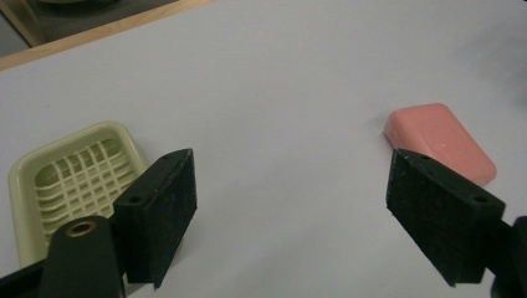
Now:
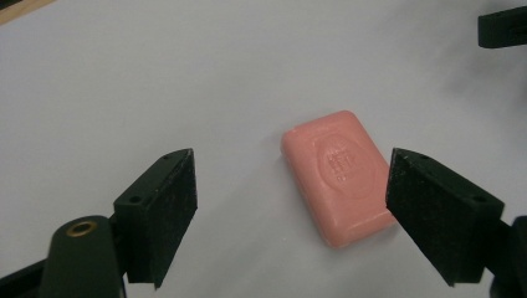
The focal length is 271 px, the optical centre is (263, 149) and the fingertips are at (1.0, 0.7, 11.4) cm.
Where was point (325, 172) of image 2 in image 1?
[428, 139]
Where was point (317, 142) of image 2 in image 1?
[420, 120]
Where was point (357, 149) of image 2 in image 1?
[451, 129]
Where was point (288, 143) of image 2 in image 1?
[397, 118]
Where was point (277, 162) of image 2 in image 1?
[379, 137]
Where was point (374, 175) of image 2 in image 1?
[466, 146]
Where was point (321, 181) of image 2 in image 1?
[425, 145]
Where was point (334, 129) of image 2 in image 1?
[432, 114]
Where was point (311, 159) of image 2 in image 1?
[416, 130]
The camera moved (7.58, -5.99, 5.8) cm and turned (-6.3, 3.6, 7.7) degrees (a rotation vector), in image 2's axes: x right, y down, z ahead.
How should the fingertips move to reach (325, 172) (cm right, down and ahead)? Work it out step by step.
Same point in image 1: (428, 139)
Lens distortion: small
With the camera's turn undone = (428, 139) rotated by (6.3, -3.6, -7.7) degrees = (403, 89)
Parallax in y = 89 - 172 = -83 px
Pixels from centre = 89 - 149 = -60 px
Depth = (focal length * move down - pixels from centre * move ahead) / parallax = (271 * (-5.99) - (-60) * 5.8) / (-83) = (-1623.29 - (-348)) / (-83) = -1275.29 / (-83) = 15.4 cm
Right of the camera = (x - centre x) * depth / focal length = (325 - 263) * 15.4 / 271 = 3.5 cm
Down from the camera = (y - centre y) * depth / focal length = (172 - 149) * 15.4 / 271 = 1.3 cm
From the fingertips = (right, down, depth) - fingertips = (3.5, 1.3, 15.4) - (1.0, 0.7, 11.4) = (2.5, 0.6, 4.0) cm
Between the fingers? no
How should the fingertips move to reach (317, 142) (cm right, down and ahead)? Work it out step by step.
Same point in image 1: (420, 120)
Lens distortion: small
With the camera's turn undone = (420, 120) rotated by (6.3, -3.6, -7.7) degrees = (394, 71)
Parallax in x = 394 - 317 = 77 px
Pixels from centre = 394 - 263 = 131 px
Depth = (focal length * move right - pixels from centre * move ahead) / parallax = (271 * 7.58 - 131 * 5.8) / 77 = (2054.18 - 759.8) / 77 = 1294.38 / 77 = 16.8 cm
Right of the camera = (x - centre x) * depth / focal length = (317 - 263) * 16.8 / 271 = 3.3 cm
Down from the camera = (y - centre y) * depth / focal length = (142 - 149) * 16.8 / 271 = -0.4 cm
From the fingertips = (right, down, depth) - fingertips = (3.3, -0.4, 16.8) - (1.0, 0.7, 11.4) = (2.3, -1.1, 5.4) cm
Between the fingers? no
